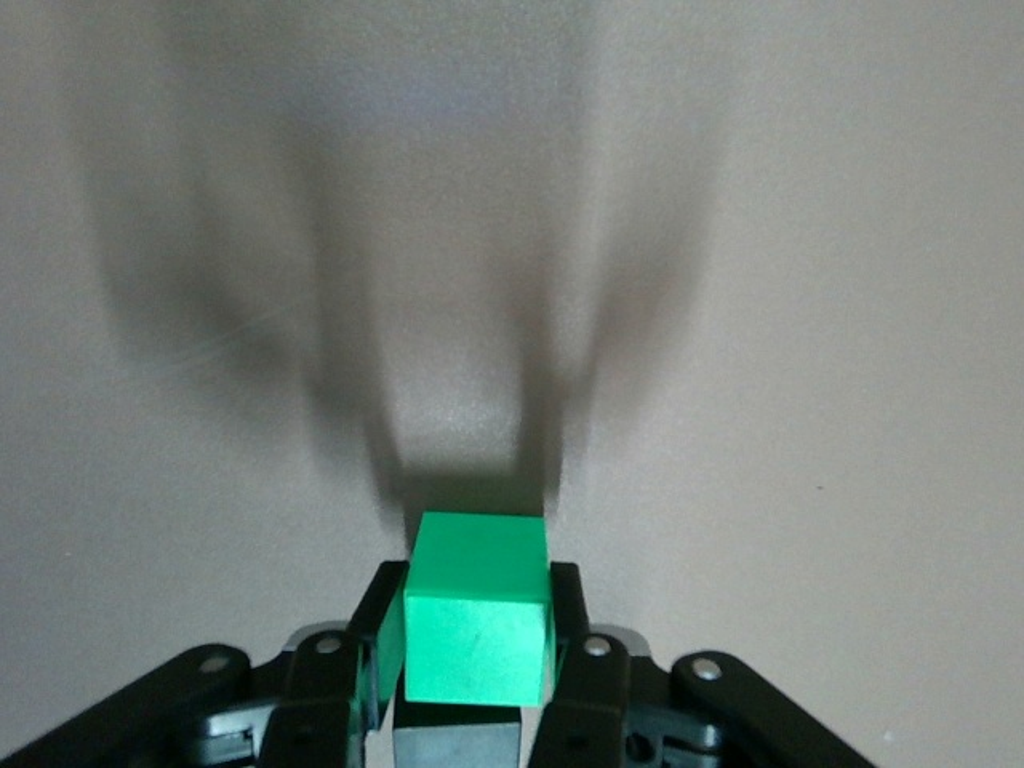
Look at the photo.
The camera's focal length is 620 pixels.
- Check whether the width of the green block is under 0.02 metres.
1. No
2. Yes
- 1. No
- how long the green block is?
1. 0.047 metres
2. 0.028 metres
- 1. 0.047 metres
